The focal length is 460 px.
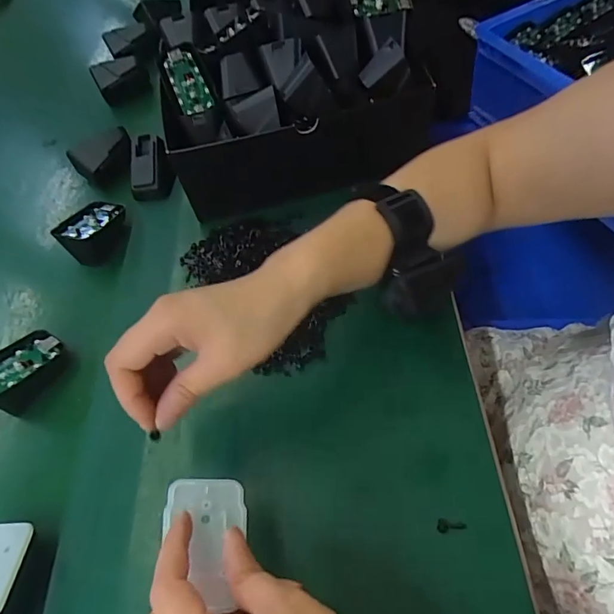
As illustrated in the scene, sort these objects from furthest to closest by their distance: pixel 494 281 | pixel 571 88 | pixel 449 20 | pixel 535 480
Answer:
1. pixel 449 20
2. pixel 494 281
3. pixel 535 480
4. pixel 571 88

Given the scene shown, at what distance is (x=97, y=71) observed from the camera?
1.863ft

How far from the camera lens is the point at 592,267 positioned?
1.883 ft

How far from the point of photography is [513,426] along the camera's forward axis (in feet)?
1.267

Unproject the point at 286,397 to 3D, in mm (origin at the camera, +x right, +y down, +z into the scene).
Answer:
(-15, 70, 353)

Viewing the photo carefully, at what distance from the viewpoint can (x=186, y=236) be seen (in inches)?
19.29

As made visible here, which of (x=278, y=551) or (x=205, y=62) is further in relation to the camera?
(x=205, y=62)

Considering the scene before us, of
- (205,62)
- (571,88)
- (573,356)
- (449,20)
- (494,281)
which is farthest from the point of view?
(449,20)

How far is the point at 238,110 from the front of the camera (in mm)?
401

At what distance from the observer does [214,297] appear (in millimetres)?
259

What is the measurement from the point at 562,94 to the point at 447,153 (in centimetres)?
7.8

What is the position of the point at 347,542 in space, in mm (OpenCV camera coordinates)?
(26, 152, 295)

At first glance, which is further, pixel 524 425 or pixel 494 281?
pixel 494 281

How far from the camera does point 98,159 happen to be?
486 mm

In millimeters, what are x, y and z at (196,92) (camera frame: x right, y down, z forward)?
(-107, -208, 443)

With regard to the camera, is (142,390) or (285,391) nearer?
(142,390)

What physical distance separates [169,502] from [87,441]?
14.6cm

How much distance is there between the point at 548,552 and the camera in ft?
1.034

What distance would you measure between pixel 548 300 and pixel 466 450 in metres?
0.380

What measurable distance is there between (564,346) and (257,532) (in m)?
0.308

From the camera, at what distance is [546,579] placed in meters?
0.316

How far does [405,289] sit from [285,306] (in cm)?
8.8

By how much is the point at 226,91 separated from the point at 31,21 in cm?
75.9
